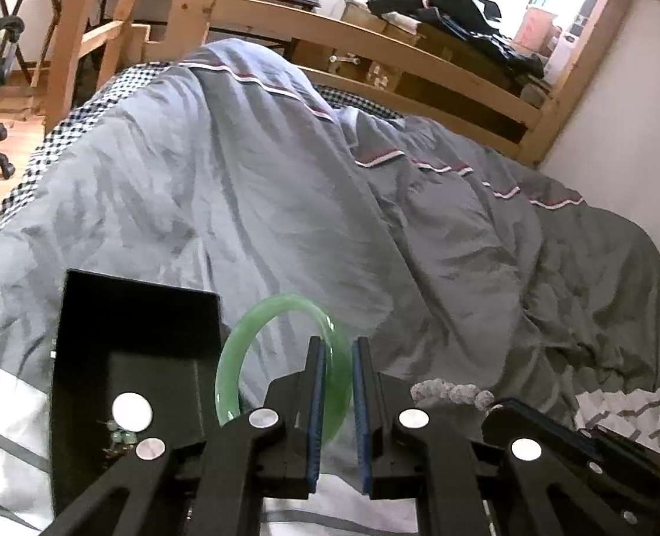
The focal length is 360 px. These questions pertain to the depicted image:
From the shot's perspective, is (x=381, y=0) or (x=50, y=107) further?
(x=381, y=0)

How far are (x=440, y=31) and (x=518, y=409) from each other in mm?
1001

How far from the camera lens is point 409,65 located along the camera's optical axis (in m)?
0.810

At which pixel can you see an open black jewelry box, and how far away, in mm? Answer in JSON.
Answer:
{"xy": [133, 326], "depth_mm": 246}

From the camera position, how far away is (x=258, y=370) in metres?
0.271

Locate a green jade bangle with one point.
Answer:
(250,344)

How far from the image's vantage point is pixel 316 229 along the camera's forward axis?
388mm

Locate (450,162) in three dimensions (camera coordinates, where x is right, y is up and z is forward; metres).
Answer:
(0.228, 0.201, 0.641)

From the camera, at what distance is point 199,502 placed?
0.053 metres

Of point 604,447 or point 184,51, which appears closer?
point 604,447

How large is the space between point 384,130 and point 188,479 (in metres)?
0.692

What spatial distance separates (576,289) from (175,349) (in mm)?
645

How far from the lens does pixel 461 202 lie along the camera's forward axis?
51.0 centimetres

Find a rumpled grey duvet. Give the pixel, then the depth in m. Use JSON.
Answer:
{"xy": [344, 203], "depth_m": 0.417}

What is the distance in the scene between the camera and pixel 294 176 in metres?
0.415

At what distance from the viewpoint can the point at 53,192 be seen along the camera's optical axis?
0.245 m

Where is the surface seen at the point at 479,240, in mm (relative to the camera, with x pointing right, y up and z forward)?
(188, 34, 427)

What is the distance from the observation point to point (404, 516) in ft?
0.775

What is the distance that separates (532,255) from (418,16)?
73.6 cm

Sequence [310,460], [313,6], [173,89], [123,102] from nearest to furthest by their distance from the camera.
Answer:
[310,460] → [123,102] → [173,89] → [313,6]
